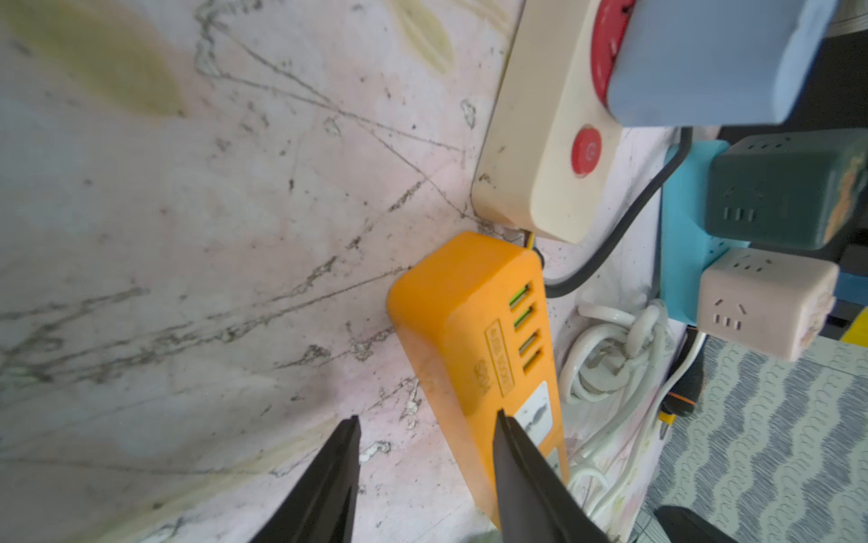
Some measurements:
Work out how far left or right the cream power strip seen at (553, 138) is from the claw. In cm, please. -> 4.1cm to the right
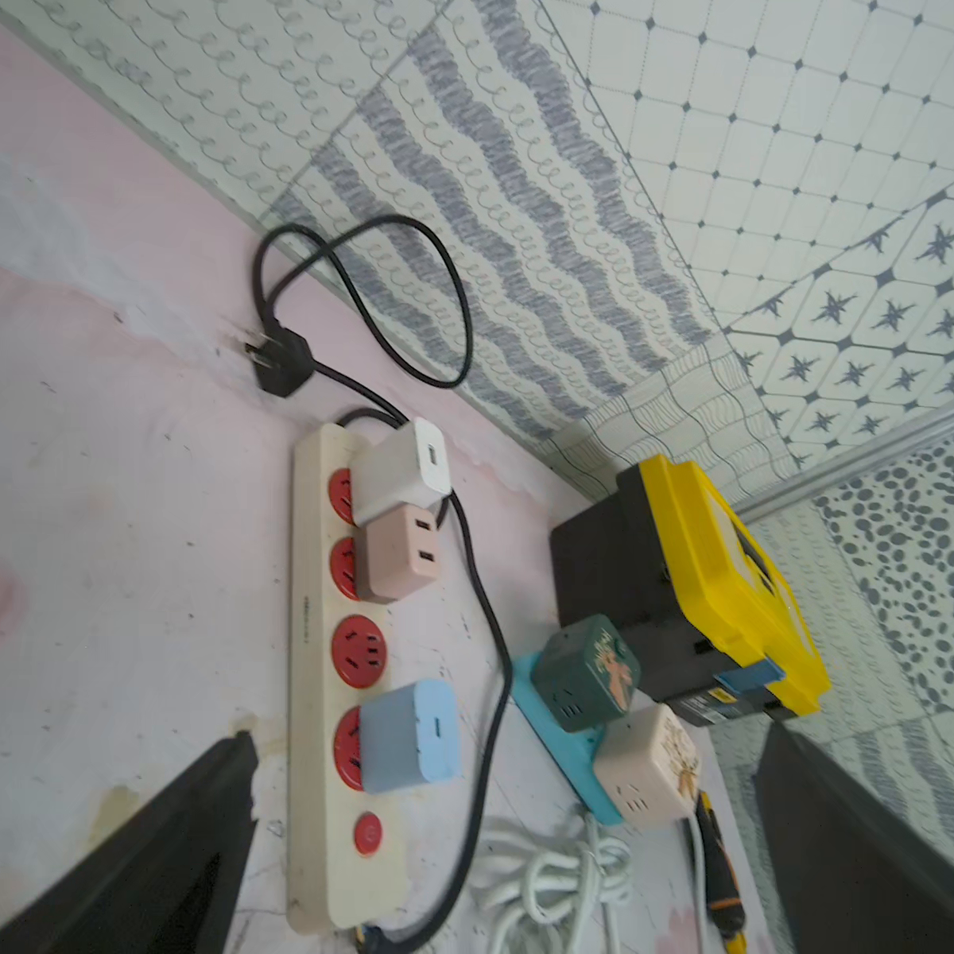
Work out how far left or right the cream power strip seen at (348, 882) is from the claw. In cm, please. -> 7.2cm to the left
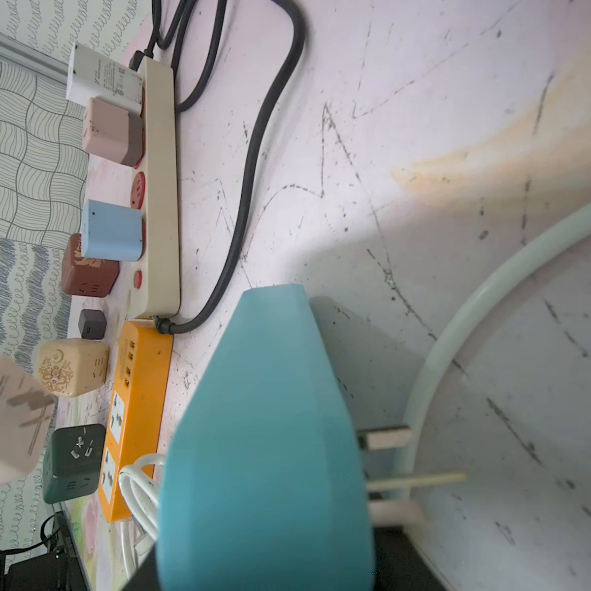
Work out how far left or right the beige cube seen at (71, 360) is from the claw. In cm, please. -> 24.5cm to the left
